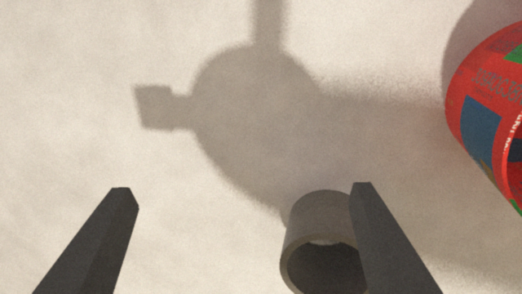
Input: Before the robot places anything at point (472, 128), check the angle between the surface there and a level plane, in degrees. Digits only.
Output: 87
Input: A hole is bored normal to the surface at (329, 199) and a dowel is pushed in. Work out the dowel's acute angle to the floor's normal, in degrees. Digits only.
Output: 89
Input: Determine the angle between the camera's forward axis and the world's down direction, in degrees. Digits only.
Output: 27
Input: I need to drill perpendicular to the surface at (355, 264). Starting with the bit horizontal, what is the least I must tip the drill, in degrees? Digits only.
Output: 1
